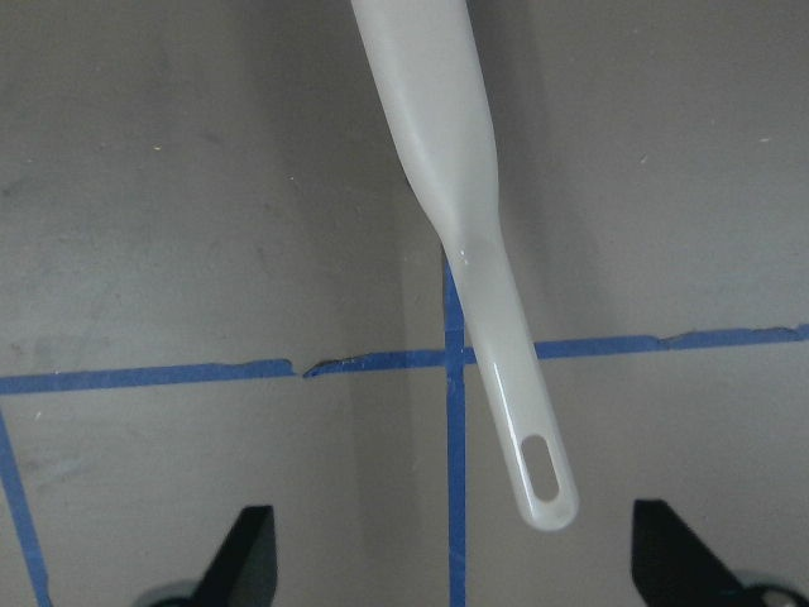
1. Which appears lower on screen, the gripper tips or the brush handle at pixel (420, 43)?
the gripper tips
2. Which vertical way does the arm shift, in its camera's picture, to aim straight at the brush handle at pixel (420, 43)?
up
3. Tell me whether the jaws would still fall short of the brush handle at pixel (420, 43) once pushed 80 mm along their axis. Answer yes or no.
no
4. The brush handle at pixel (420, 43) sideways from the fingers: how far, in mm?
left by 8 mm
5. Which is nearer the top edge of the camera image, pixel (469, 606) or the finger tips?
the finger tips
